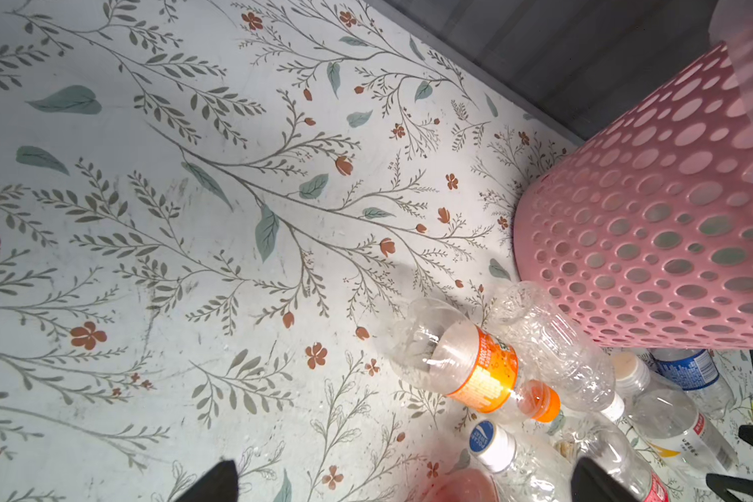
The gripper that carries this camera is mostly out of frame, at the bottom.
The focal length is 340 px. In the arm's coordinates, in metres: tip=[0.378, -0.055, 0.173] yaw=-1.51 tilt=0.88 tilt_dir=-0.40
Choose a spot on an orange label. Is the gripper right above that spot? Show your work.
Orange label: at (484, 391)
Spot straight below the gripper: (288, 432)
Gap right in the image ≈ 0.128 m
Gap up in the image ≈ 0.024 m
Image right, in the arm's axes = (cos(yaw), sin(yaw)) = (cos(-1.51), sin(-1.51)) = (0.061, -0.998)
Image up, in the arm's axes = (-sin(yaw), cos(yaw)) = (0.998, 0.061)
Move = gap right × image right + gap up × image up = 0.128 × (0.061, -0.998) + 0.024 × (0.998, 0.061) = (0.032, -0.126) m
Target = tip + move = (0.378, -0.055) + (0.032, -0.126) = (0.410, -0.181) m
Length of the move = √(0.032² + (-0.126)²) = 0.130 m
Lined up (within 0.02 m)? 0.130 ≥ 0.02, so no
